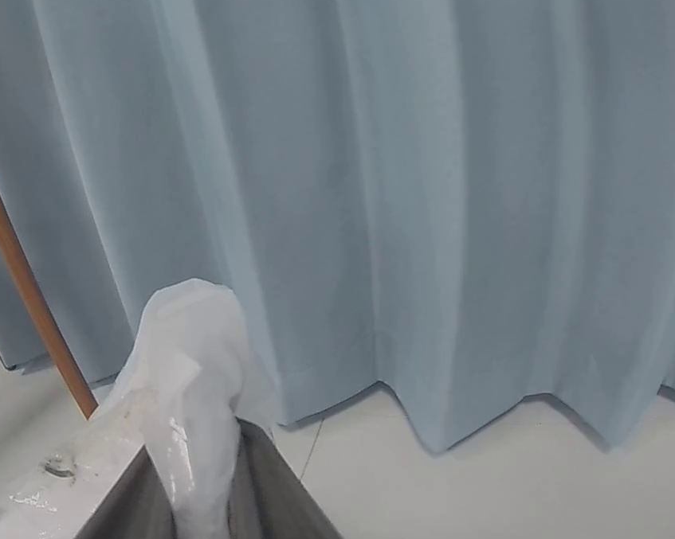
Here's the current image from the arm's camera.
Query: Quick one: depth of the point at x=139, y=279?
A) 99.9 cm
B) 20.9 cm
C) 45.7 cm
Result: C
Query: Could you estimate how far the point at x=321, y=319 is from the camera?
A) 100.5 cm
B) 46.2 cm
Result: B
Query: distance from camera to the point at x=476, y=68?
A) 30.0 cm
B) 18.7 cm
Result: A
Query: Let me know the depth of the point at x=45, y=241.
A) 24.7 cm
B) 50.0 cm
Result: B
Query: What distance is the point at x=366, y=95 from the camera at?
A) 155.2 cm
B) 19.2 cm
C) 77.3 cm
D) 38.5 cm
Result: D
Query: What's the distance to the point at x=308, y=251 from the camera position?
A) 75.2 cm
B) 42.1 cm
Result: B
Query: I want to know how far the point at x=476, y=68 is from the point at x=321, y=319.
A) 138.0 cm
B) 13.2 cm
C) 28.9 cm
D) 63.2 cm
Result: C
